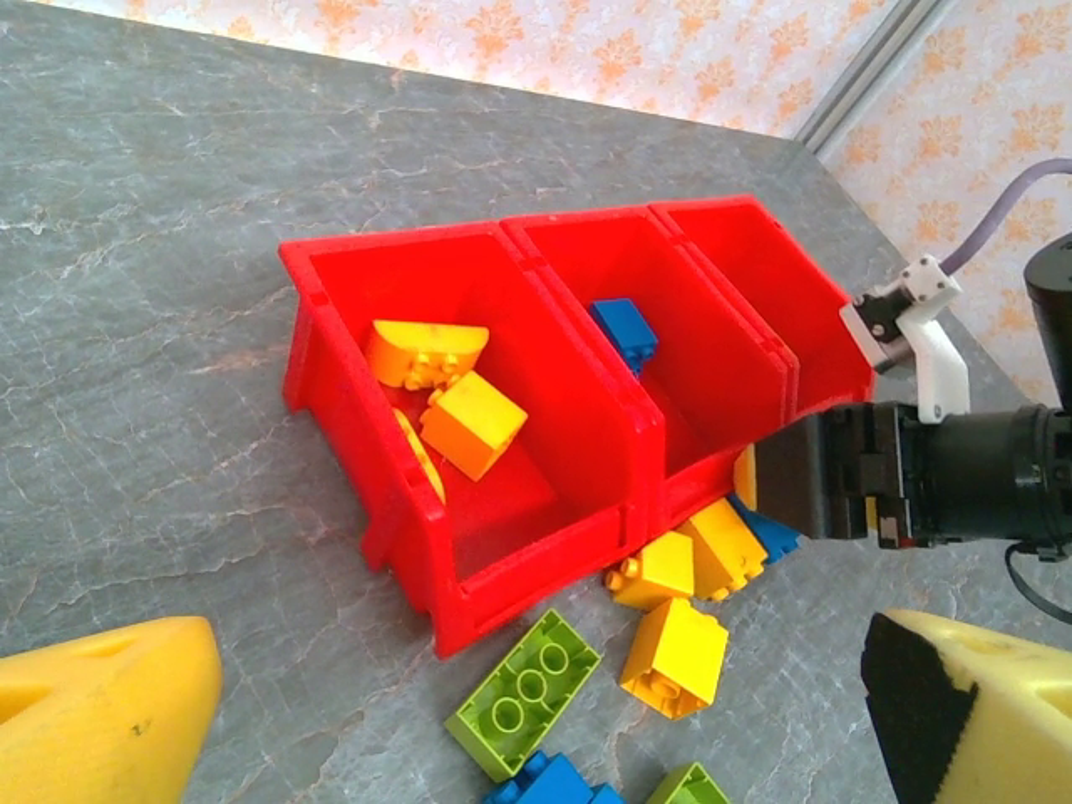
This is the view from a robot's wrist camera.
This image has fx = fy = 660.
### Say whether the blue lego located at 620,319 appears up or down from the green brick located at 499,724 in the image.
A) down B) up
B

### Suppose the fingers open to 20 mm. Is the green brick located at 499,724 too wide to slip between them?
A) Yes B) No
A

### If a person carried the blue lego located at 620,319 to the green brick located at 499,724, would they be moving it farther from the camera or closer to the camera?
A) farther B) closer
B

